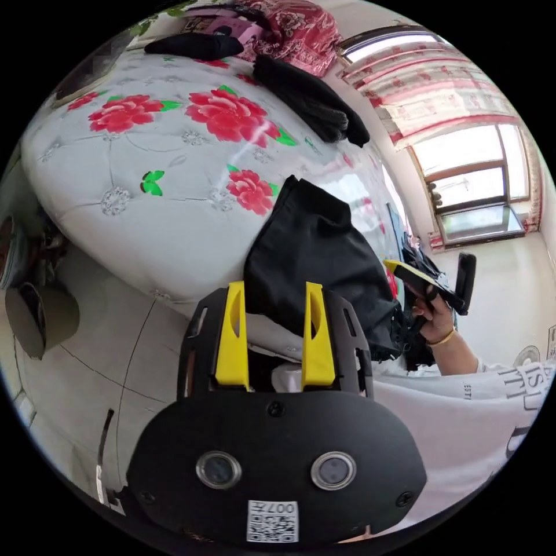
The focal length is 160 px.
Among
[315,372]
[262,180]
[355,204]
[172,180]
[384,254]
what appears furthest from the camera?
[384,254]

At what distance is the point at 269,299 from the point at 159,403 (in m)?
1.167

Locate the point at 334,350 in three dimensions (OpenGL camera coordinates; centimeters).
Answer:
(2.7, -3.3, -7.3)

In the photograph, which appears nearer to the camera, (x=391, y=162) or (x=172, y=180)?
(x=172, y=180)

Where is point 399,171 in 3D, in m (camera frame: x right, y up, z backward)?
(1.518, 1.398, -1.442)

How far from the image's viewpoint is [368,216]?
57.7 cm

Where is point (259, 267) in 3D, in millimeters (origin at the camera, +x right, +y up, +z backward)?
(-27, 19, -216)

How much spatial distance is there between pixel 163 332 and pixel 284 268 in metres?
0.957

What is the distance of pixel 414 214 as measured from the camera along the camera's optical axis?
5.933 ft

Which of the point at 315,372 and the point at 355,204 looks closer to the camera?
the point at 315,372

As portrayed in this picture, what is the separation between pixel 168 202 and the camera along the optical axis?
0.152m

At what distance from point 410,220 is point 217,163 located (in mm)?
2835

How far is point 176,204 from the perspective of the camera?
0.158 m

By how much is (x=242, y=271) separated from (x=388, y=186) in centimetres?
170.8

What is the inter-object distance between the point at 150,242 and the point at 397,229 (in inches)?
52.85

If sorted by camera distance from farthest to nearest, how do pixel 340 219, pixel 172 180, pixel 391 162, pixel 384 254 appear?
pixel 391 162
pixel 384 254
pixel 340 219
pixel 172 180

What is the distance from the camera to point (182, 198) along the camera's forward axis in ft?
0.535

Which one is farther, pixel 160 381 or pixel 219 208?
pixel 160 381

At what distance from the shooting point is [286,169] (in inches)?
11.75

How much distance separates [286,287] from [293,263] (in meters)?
0.044

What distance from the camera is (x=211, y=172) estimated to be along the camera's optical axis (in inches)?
7.59

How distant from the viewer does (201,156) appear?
18.5cm

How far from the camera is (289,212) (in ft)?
0.901
